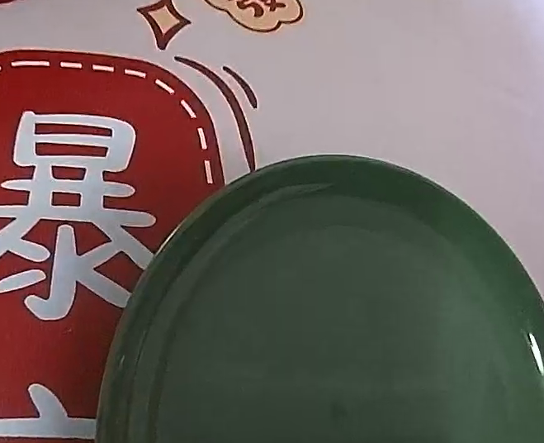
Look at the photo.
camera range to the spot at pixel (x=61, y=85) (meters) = 0.160
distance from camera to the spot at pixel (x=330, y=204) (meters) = 0.158
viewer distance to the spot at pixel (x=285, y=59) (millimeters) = 207
